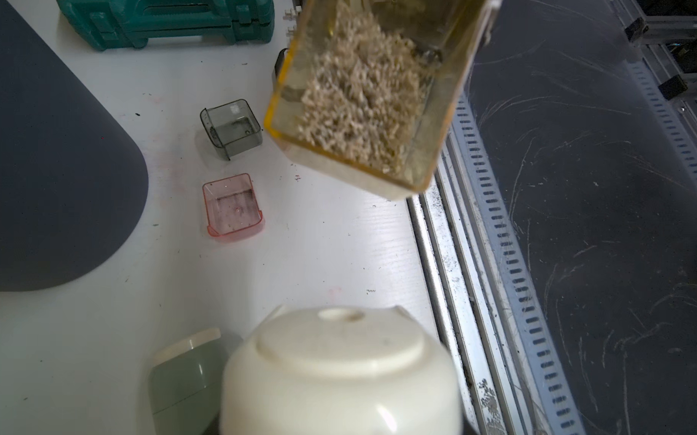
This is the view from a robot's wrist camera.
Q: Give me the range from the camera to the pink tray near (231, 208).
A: 29.1 cm
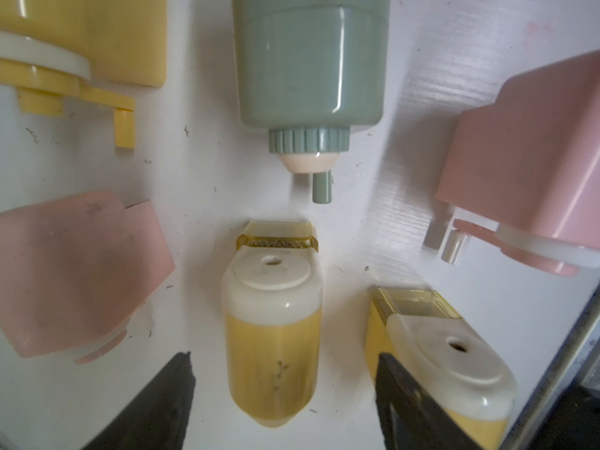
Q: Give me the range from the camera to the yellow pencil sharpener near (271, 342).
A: 10.0 cm
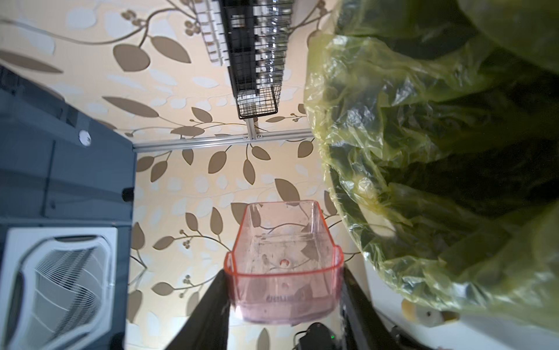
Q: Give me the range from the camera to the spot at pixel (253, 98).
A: 40.1 cm
